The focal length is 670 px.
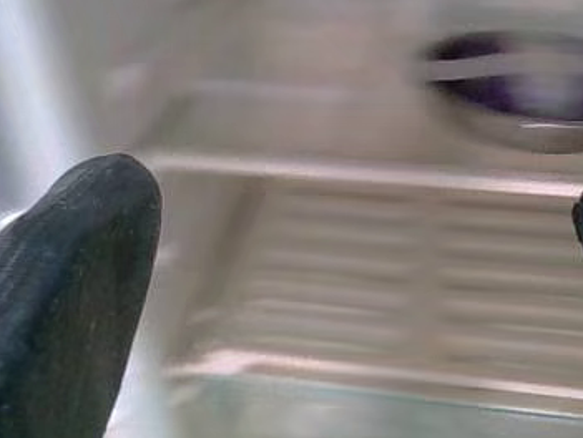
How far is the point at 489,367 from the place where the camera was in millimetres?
450

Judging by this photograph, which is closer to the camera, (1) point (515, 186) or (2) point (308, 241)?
(1) point (515, 186)

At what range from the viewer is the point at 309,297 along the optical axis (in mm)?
515

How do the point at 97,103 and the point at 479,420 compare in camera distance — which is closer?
the point at 97,103

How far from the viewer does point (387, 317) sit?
1.613 feet

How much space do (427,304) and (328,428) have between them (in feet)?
0.385

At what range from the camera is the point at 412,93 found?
40.6 cm

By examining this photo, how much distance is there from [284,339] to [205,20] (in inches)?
9.12

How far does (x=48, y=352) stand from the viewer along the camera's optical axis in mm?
67

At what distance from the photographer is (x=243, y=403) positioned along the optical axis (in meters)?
0.512

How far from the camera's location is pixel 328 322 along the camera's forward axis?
493mm

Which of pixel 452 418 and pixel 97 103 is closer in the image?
pixel 97 103

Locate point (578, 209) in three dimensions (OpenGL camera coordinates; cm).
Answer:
(4.5, 0.1, -10.3)

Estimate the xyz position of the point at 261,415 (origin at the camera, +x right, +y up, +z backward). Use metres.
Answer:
(-0.022, -0.145, -0.517)

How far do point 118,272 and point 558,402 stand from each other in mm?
410

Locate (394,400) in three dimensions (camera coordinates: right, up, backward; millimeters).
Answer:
(71, -123, -469)

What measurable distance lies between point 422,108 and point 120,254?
340 mm

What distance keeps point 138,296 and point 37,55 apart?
234 mm

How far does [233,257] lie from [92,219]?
1.578 ft

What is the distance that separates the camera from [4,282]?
0.067m

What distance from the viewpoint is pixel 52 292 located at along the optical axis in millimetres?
68
